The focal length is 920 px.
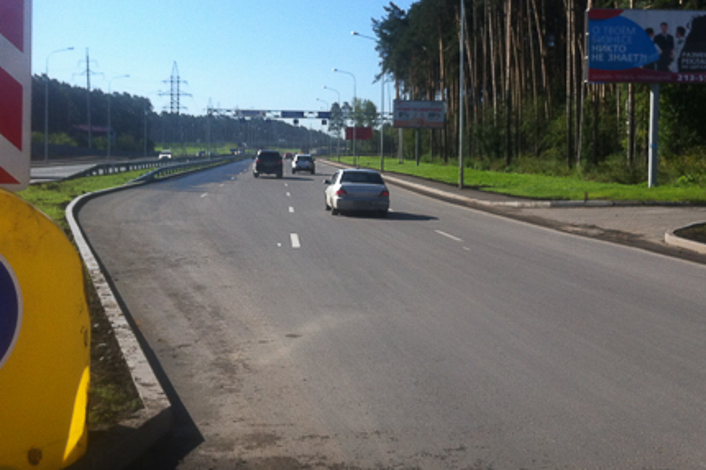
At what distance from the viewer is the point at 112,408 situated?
236 inches

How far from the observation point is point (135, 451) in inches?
215

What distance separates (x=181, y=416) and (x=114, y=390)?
512 mm

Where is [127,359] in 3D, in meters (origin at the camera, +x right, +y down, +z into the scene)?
(-1.81, 1.00, 7.43)

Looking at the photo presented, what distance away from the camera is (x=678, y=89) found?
49.4 m

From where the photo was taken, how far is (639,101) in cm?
4925

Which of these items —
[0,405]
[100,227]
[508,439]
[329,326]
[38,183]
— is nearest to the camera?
[0,405]

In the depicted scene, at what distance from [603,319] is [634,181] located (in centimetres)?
3321

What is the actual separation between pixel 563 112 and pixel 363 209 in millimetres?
46742

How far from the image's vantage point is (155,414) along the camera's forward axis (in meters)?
5.88

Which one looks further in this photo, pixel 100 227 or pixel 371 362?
pixel 100 227

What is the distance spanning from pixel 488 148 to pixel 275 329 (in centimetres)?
6886

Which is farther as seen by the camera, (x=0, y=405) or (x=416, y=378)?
(x=416, y=378)

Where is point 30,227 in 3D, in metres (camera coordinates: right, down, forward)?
(-1.55, -0.04, 4.45)

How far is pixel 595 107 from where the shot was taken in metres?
54.6

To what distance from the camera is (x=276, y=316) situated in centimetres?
1039

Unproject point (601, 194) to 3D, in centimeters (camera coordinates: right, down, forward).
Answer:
(901, -146, 3310)

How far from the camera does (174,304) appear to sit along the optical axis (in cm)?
1113

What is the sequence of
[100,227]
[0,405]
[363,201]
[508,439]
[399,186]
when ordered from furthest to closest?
1. [399,186]
2. [363,201]
3. [100,227]
4. [508,439]
5. [0,405]

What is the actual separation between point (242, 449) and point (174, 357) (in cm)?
281

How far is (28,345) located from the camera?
4.46 metres

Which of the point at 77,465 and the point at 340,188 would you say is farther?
the point at 340,188

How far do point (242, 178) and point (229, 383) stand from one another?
47.9m
